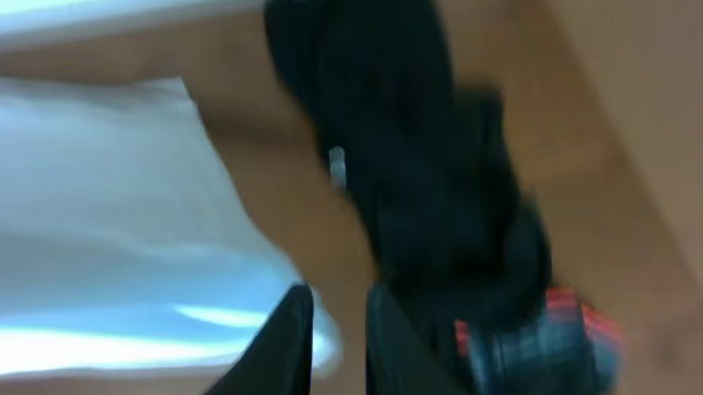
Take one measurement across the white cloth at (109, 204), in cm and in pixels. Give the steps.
True span ~ 29.6 cm
Edges: (109, 86), (109, 373)
Span in pixels = 373 - 86 = 287 px
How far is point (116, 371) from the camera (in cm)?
39.5
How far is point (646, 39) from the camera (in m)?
0.50
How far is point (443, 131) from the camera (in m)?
0.49
